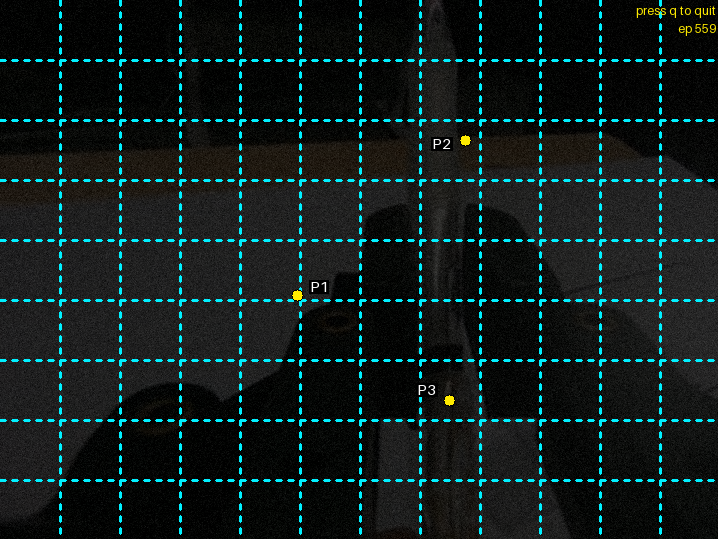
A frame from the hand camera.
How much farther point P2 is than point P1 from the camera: 0.244 m.
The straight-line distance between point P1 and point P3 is 0.246 m.
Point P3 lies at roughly 0.095 m from the camera.
